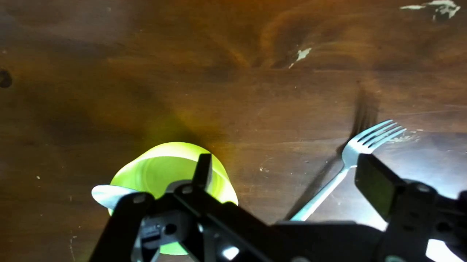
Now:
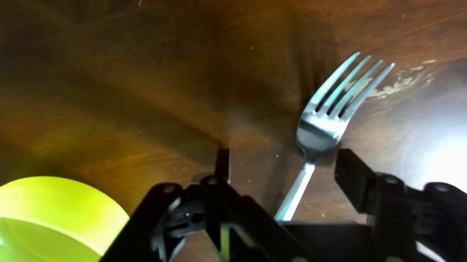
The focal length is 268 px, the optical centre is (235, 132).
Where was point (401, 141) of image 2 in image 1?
[394, 168]
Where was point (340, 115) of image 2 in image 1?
[368, 147]
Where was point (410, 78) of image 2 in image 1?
[408, 136]
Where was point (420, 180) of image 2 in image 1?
hidden
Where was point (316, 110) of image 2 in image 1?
[357, 141]
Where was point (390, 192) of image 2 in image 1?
on the gripper
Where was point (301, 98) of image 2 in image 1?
[351, 133]
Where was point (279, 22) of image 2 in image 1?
[354, 93]
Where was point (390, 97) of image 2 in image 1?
[396, 143]
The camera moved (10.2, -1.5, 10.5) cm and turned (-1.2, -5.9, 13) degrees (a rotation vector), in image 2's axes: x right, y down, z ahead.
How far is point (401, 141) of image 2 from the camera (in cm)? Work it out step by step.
In image 1: (394, 168)
Lens distortion: small
Corrected for the turn = (394, 168) rotated by (1.2, 5.9, -13) degrees = (437, 122)
Shift in x = 437 - 401 = 36 px
Pixels from centre = 437 - 235 = 202 px
Depth = (focal length · move right - pixels from centre · move ahead) / shift = (268 · 10.2 - 202 · 10.5) / 36 = (2733.6 - 2121) / 36 = 612.6 / 36 = 17.0 cm
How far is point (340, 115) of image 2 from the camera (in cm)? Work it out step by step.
In image 1: (368, 147)
Lens distortion: small
Corrected for the turn = (368, 147) rotated by (1.2, 5.9, -13) degrees = (404, 107)
Shift in x = 404 - 340 = 64 px
Pixels from centre = 404 - 235 = 169 px
Depth = (focal length · move right - pixels from centre · move ahead) / shift = (268 · 10.2 - 169 · 10.5) / 64 = (2733.6 - 1774.5) / 64 = 959.1 / 64 = 15.0 cm
